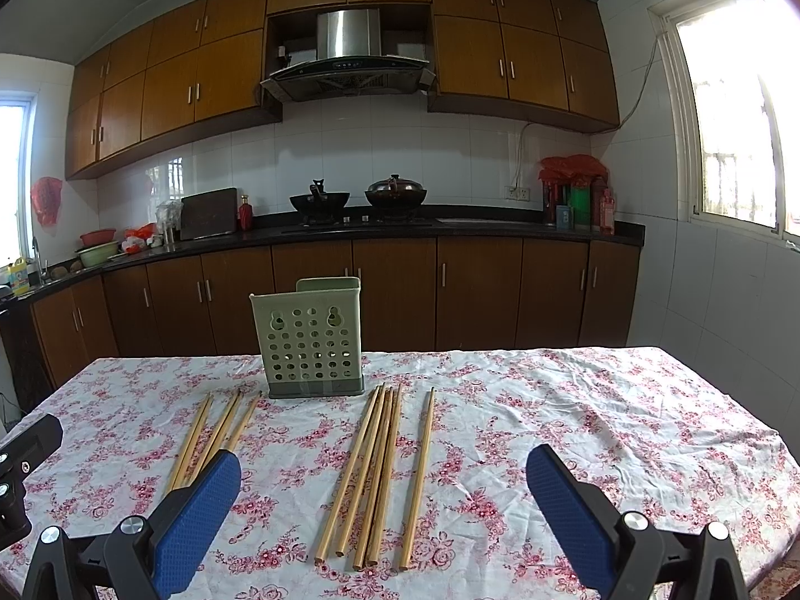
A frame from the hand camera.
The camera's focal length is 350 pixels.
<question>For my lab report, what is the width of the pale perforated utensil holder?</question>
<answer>12.5 centimeters.</answer>
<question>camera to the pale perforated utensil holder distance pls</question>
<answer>39.8 centimeters.</answer>
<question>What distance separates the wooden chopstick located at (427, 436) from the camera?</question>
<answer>34.8 centimeters.</answer>
